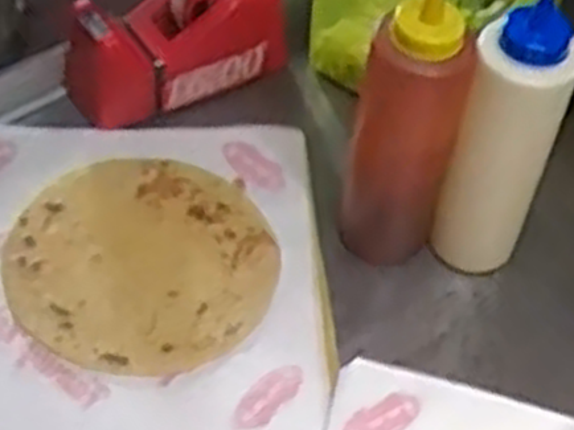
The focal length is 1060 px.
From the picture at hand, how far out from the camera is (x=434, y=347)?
0.69 metres

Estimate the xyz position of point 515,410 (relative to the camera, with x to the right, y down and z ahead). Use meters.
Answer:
(0.142, 0.122, 0.650)

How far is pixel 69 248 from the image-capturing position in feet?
2.34

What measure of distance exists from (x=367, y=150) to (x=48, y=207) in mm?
223

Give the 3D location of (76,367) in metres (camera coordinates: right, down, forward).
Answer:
(-0.130, 0.094, 0.651)

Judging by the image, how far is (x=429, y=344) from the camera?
2.281ft

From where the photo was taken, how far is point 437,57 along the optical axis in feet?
1.95

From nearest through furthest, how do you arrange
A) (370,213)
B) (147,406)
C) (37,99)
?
(147,406)
(370,213)
(37,99)

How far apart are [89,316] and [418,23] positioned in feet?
0.91

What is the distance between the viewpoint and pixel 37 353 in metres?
0.66

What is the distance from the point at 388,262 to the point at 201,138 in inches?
6.53

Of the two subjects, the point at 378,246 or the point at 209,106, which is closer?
the point at 378,246

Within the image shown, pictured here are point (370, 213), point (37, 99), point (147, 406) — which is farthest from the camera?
point (37, 99)

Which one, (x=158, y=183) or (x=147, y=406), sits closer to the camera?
(x=147, y=406)

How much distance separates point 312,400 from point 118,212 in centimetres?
19.5

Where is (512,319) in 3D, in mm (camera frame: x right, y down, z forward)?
(152, 70, 711)

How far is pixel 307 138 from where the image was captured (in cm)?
82.3

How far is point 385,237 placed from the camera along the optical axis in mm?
724

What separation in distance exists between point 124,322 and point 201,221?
0.314 ft

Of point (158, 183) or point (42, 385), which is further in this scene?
point (158, 183)

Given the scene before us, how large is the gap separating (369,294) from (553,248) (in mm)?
143

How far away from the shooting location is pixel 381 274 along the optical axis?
0.73m

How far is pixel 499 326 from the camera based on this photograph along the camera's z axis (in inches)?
27.89
